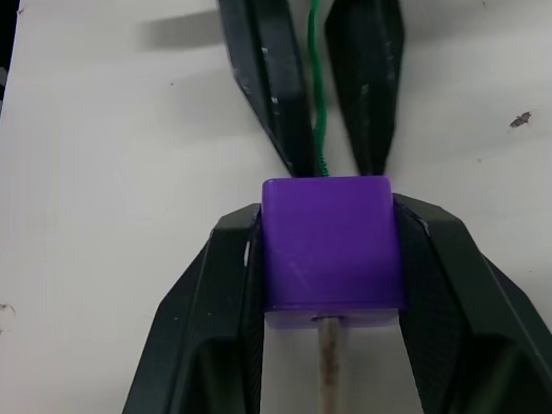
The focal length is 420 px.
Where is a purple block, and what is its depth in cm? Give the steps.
Location: (329, 228)
Opposite edges: (330, 178), (335, 315)
Span in pixels = √((335 - 330)² + (315 - 178)²) = 137 px
Actual span ≈ 2.8 cm
Distance from the camera = focal length × actual span / span in pixels = 420 × 2.8 / 137 = 8.6 cm
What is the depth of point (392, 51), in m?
0.100
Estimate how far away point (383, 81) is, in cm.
9.9
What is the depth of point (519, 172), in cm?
11.0
